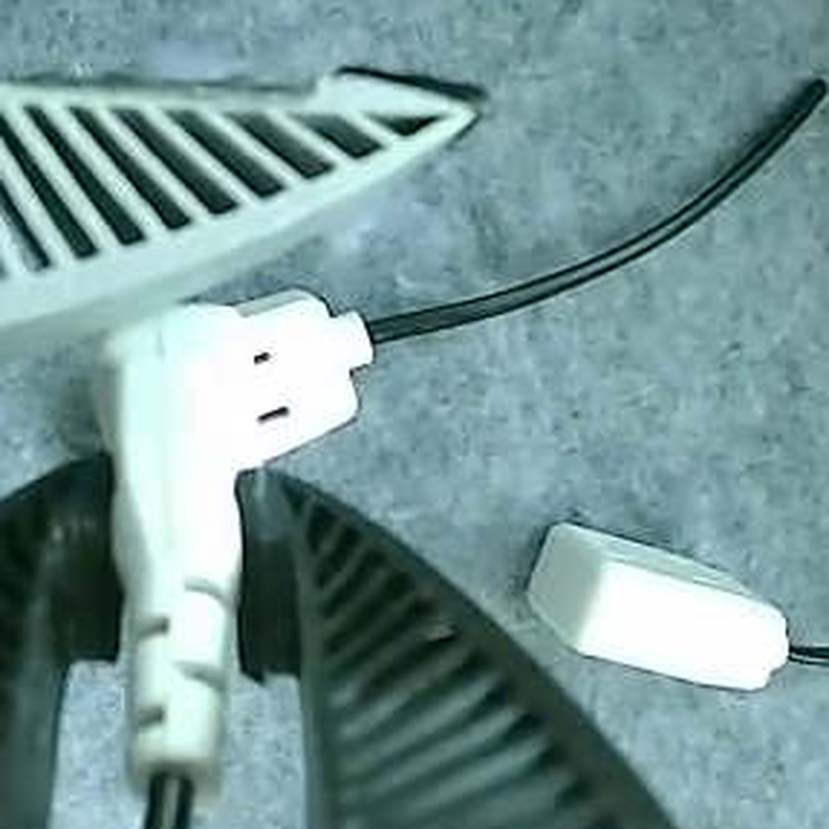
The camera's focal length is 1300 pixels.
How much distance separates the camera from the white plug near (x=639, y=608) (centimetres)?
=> approximately 28 cm
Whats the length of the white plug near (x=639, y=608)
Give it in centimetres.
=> approximately 6 cm
